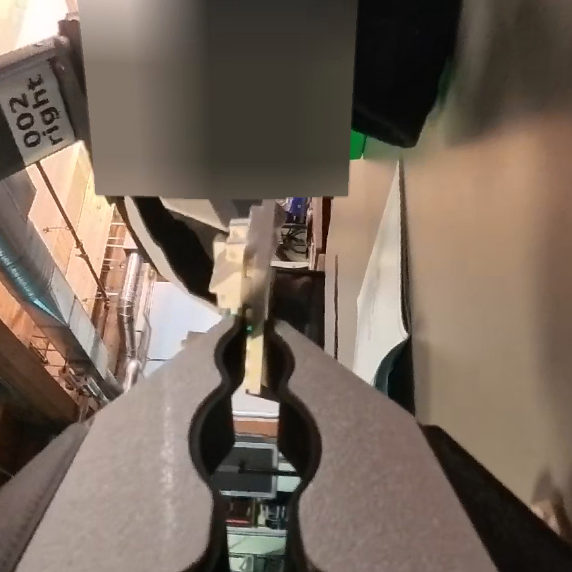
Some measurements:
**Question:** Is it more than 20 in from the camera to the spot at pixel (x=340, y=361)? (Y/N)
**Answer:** Y

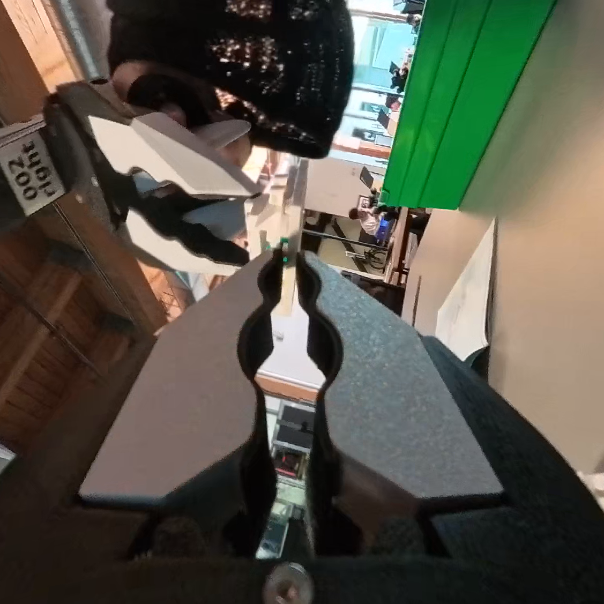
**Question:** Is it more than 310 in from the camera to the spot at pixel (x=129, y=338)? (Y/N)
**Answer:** N

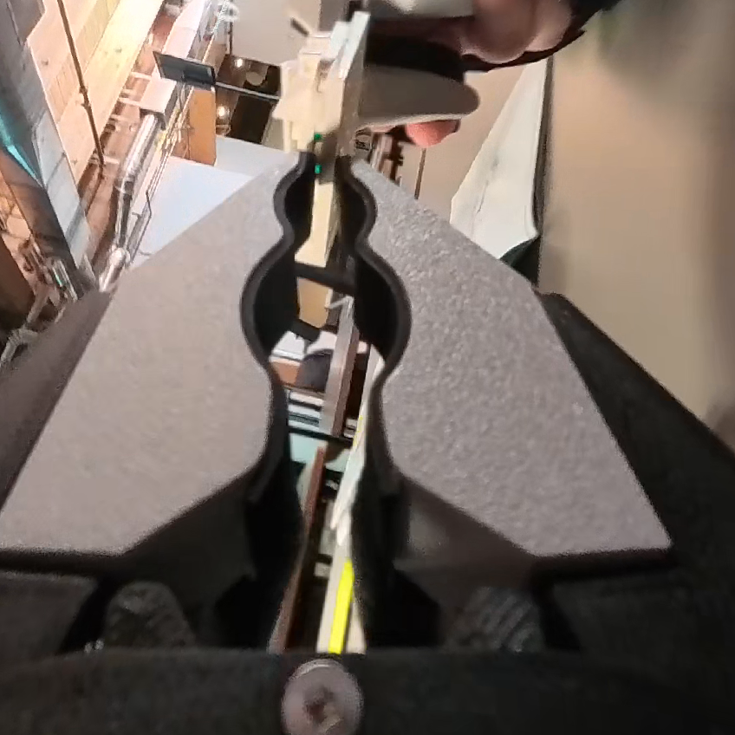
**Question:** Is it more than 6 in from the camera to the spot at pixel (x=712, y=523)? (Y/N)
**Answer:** N

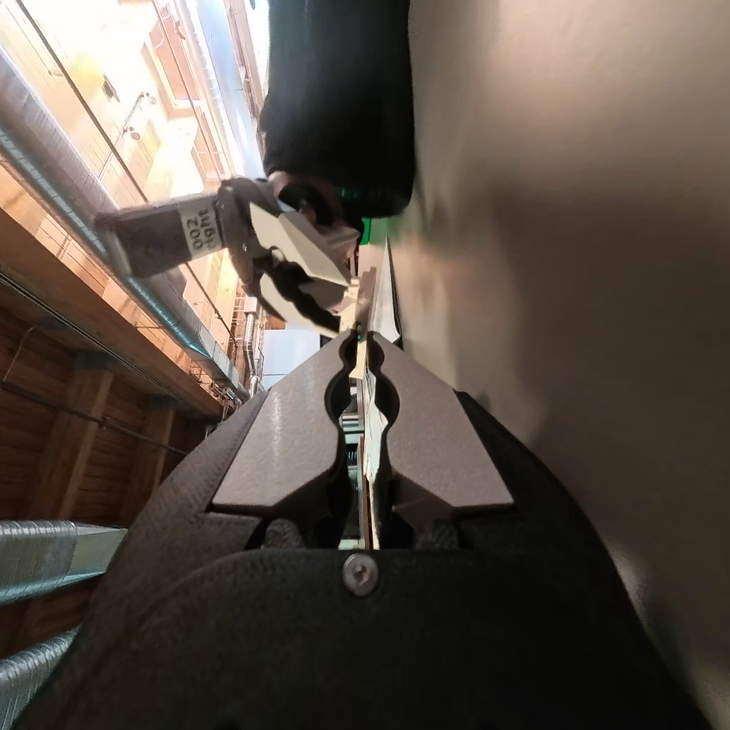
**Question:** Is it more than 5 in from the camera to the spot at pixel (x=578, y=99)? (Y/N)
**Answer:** N

